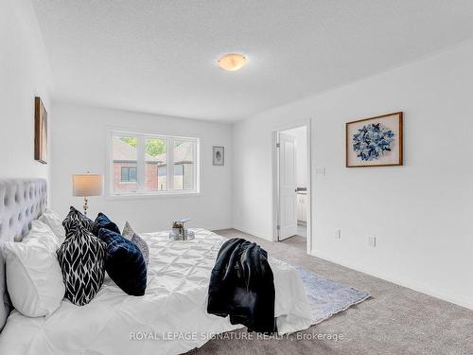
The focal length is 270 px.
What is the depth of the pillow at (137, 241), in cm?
227.0
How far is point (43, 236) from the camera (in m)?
1.708
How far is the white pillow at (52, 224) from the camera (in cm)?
211.1
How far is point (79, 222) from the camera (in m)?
2.140
